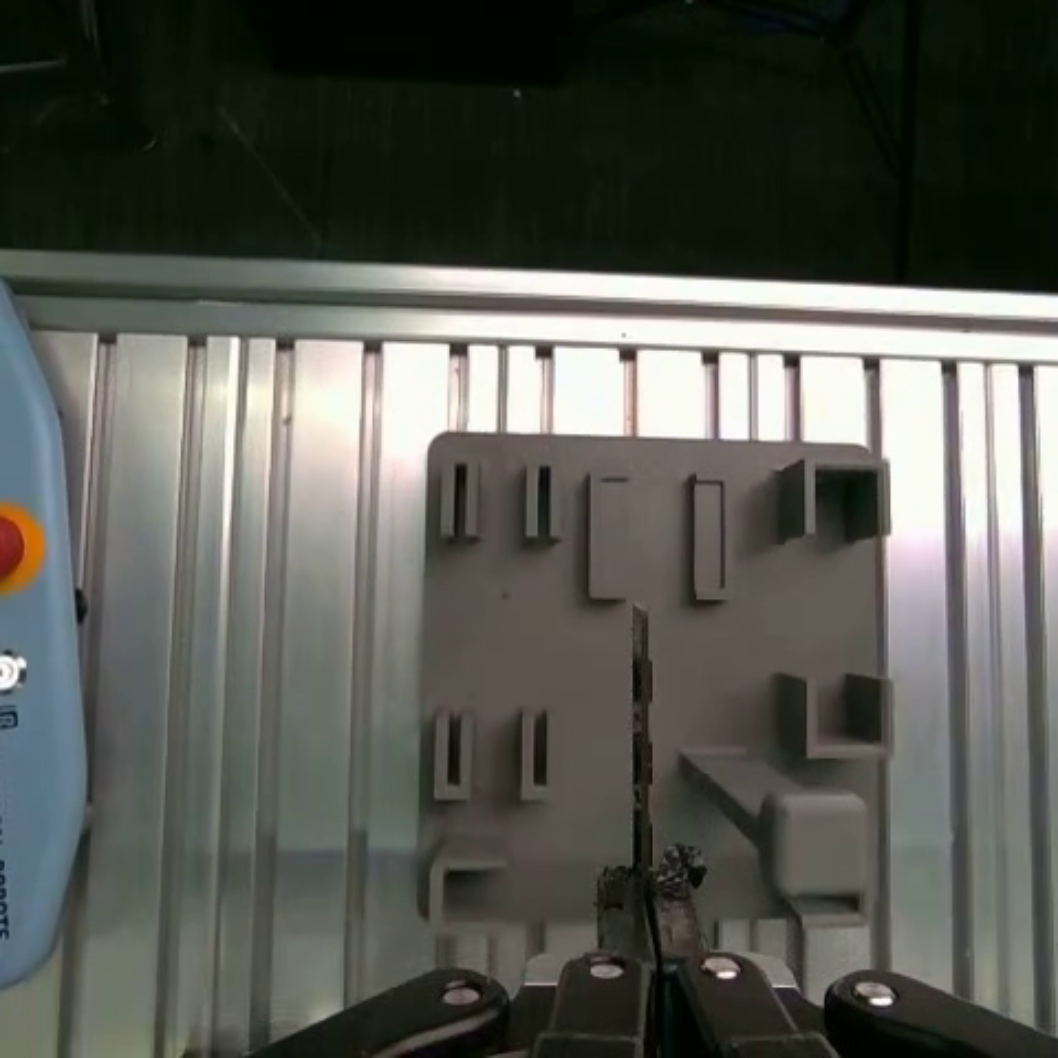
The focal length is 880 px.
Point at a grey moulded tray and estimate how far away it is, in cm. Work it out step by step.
Position in the image: (750, 545)
Edges: (423, 682), (888, 689)
Apparent size = sqrt((888 - 423)^2 + (689 - 682)^2) = 465 px
Physical size ≈ 20.0 cm
Depth = focal length * physical size / apparent size = 880 * 20.0 / 465 = 37.8 cm
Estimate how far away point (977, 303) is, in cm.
42.6
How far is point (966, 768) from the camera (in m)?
0.407
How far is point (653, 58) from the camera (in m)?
1.246
